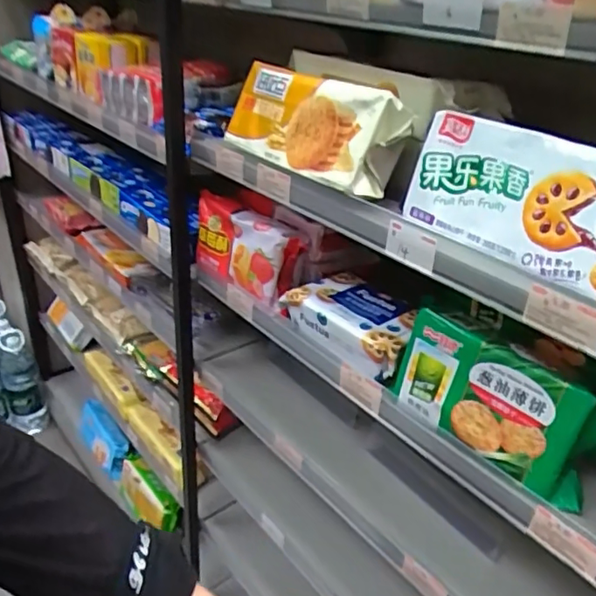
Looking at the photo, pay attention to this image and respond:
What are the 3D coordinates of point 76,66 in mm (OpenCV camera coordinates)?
(-348, -363, 876)

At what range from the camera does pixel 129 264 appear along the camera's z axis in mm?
1025

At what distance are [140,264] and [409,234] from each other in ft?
2.207

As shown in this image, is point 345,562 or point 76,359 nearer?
point 345,562

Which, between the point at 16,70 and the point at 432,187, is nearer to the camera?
the point at 432,187

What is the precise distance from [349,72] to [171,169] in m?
0.276

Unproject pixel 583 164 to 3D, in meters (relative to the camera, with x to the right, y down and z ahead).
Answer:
(0.198, -0.092, 0.387)

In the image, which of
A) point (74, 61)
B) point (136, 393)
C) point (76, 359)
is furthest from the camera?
point (76, 359)

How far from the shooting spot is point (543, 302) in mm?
393

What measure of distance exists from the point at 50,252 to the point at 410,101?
43.61 inches

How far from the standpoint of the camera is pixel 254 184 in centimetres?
60.6

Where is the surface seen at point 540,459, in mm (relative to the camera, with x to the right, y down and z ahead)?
(195, 130, 450)

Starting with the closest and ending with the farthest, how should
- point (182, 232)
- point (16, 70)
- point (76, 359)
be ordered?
point (182, 232)
point (16, 70)
point (76, 359)

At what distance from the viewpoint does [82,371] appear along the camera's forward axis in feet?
4.591

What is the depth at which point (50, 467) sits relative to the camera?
36.6 centimetres

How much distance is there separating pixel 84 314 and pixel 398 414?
89.2 cm

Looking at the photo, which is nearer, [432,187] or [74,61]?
[432,187]

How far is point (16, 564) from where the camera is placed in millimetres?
347

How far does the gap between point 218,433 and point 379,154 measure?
1.969ft

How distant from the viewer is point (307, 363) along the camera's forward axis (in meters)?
0.630

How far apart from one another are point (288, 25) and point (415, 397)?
0.405 m

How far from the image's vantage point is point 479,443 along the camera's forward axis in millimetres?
480

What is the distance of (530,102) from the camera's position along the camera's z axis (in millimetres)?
564
